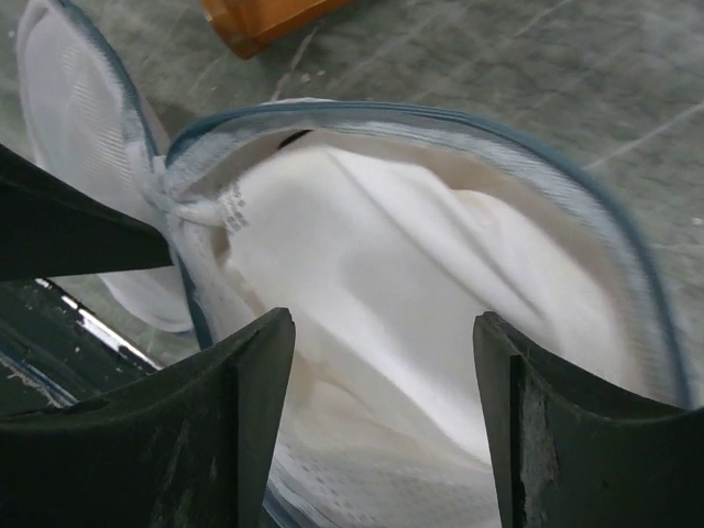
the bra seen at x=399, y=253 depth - 171 millimetres
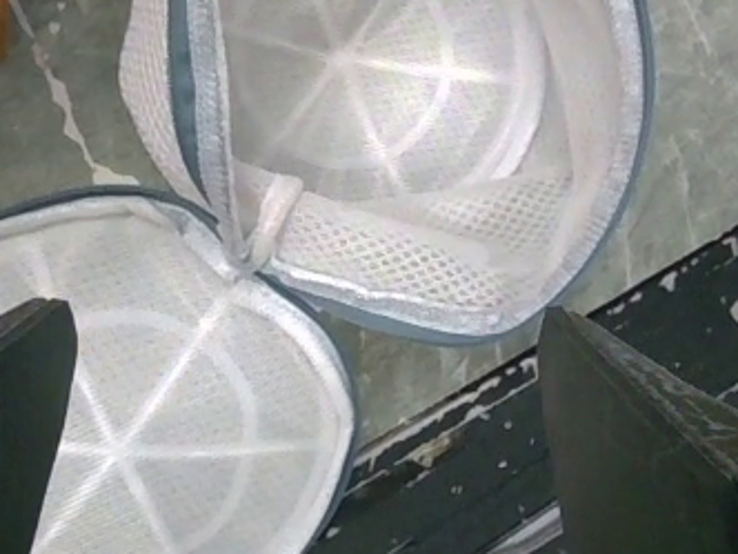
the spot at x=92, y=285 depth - 300 millimetres
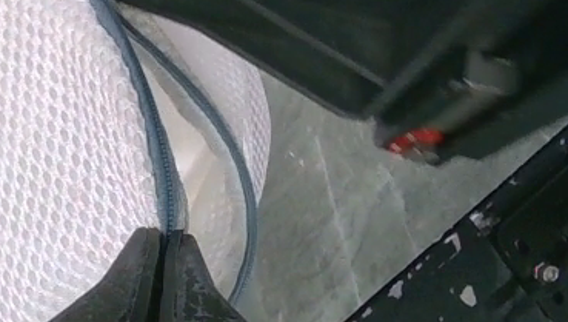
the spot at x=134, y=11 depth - 174 millimetres
